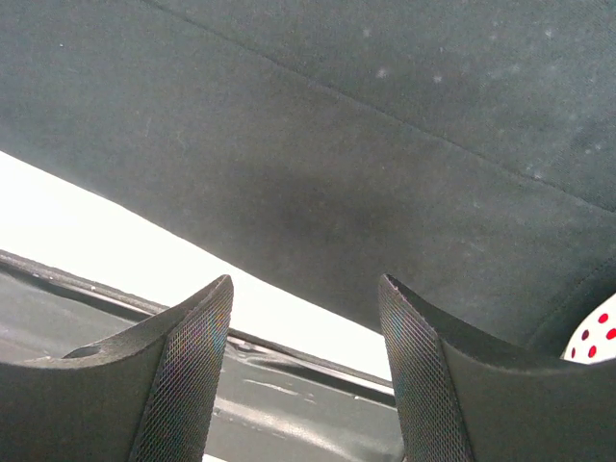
- How far does the surface at (x=488, y=175) lie from the point of view of this shot?
- 168 mm
- Estimate depth: the surface at (x=485, y=192).
- 172 mm
- From where this photo was taken, how far away is the surface at (x=286, y=28)?
- 159 mm
- At what distance from the camera does the surface at (x=306, y=76) appear?
- 166 mm
- Not the pixel distance, the real one: how far is the surface at (x=306, y=76) from the surface at (x=509, y=252)?
- 127 mm
- Work out whether the surface at (x=433, y=214) or the surface at (x=58, y=202) is the more distant one.
- The surface at (x=58, y=202)
- How far is the surface at (x=509, y=252) from where the picture was taken?
- 182 mm
